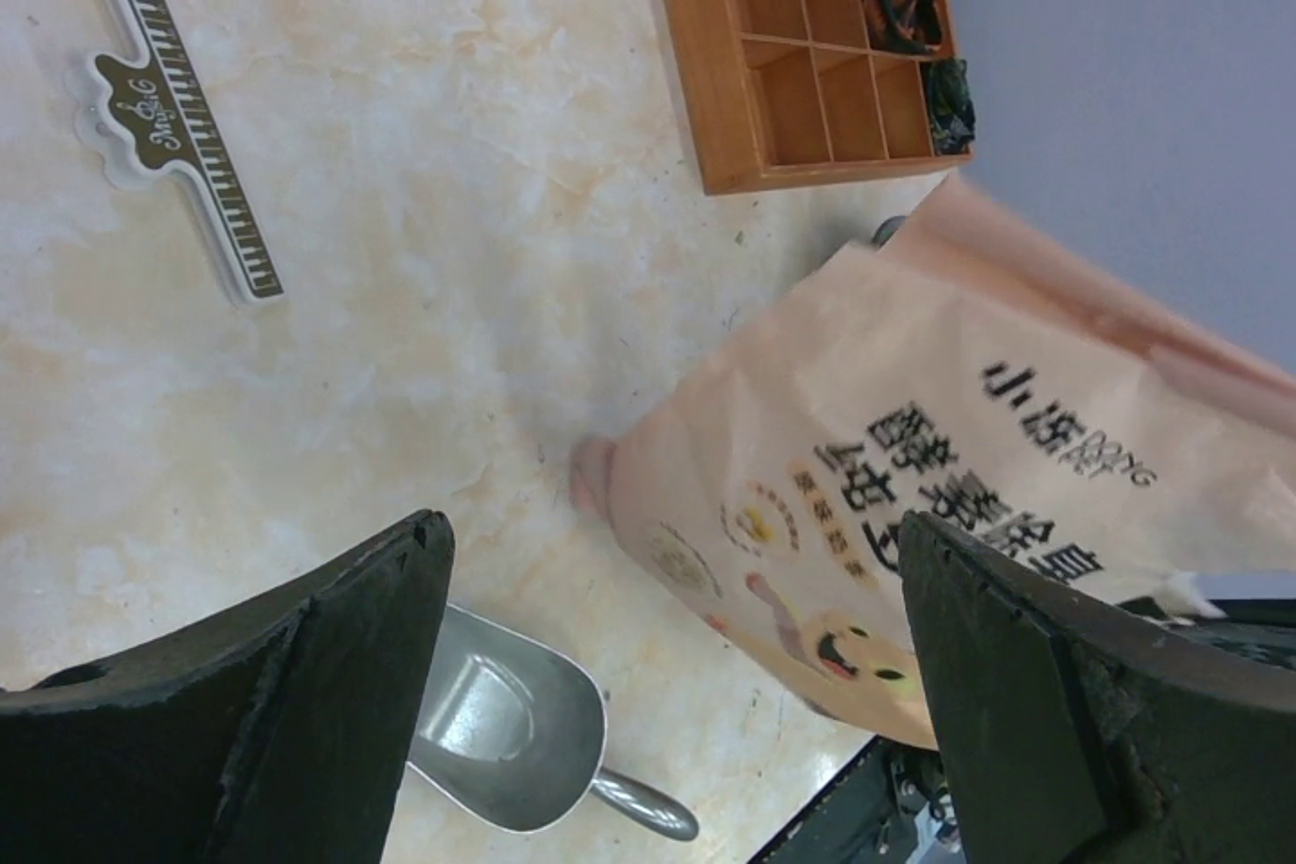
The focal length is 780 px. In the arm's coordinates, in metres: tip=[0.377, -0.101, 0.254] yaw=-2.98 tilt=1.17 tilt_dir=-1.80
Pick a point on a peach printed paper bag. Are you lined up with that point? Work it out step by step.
Peach printed paper bag: at (965, 382)
Going straight down, the gripper lands at: (286, 539)
Gap right in the picture ≈ 0.108 m
Gap up in the picture ≈ 0.044 m
Picture right, in the arm's axes = (cos(yaw), sin(yaw)) = (cos(-2.98), sin(-2.98)) = (-0.987, -0.161)
Picture up, in the arm's axes = (-sin(yaw), cos(yaw)) = (0.161, -0.987)
Move = gap right × picture right + gap up × picture up = 0.108 × (-0.987, -0.161) + 0.044 × (0.161, -0.987) = (-0.100, -0.061) m
Goal = tip + move = (0.377, -0.101) + (-0.100, -0.061) = (0.277, -0.162) m
Length of the move = √((-0.100)² + (-0.061)²) = 0.117 m
Lined up (within 0.02 m)? 0.117 ≥ 0.02, so no
